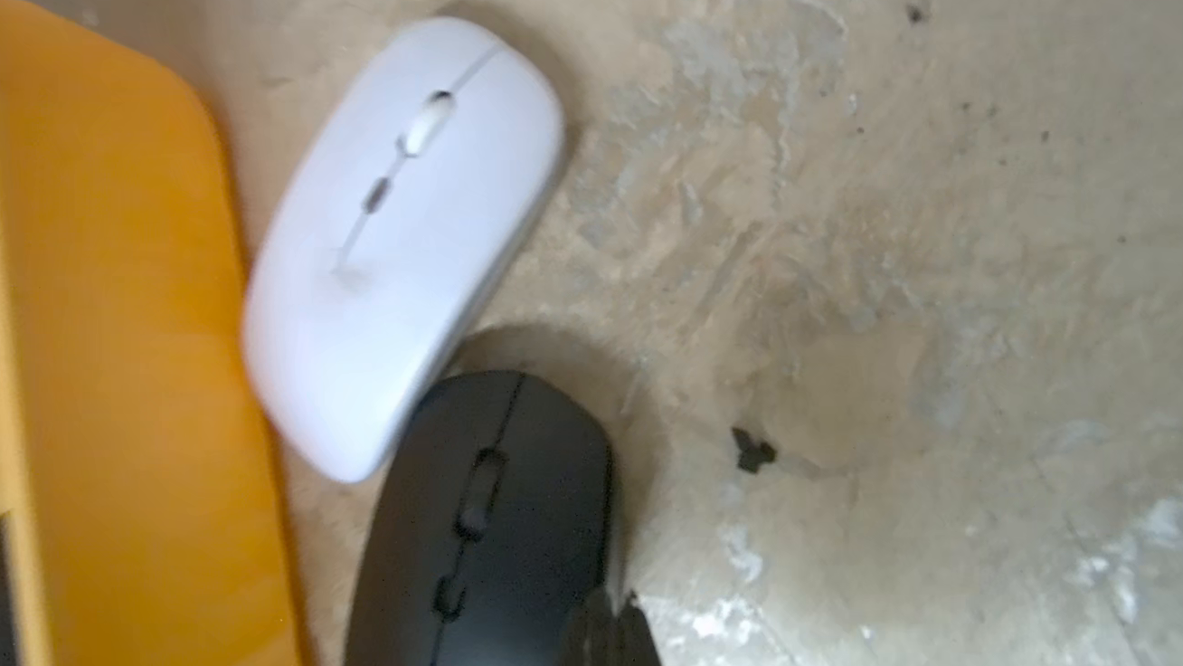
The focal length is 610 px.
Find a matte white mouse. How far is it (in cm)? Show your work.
Position in the image: (413, 201)
Edges: (273, 421), (510, 48)
Span in the image = √((510 - 273)² + (421 - 48)²) = 442 px
Physical span ≈ 10.5 cm
Distance = focal length · physical span / span in the image = 610 · 10.5 / 442 = 14.5 cm
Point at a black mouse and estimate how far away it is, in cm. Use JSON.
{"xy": [486, 559], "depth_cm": 12.5}
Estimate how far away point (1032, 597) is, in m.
0.112
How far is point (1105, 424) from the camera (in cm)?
10.8
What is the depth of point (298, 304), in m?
0.145
